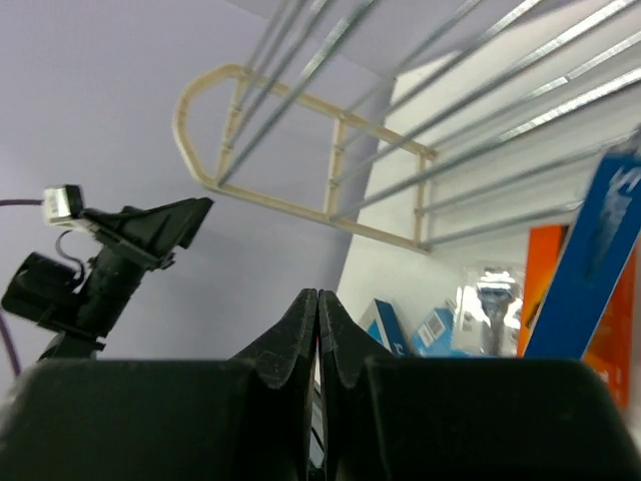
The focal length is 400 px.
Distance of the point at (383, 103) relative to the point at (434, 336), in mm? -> 574
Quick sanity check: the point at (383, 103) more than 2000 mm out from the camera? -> No
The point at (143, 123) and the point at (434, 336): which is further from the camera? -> point at (143, 123)
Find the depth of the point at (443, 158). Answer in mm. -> 668
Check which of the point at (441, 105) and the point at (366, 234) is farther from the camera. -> point at (441, 105)
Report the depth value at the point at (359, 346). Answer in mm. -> 87
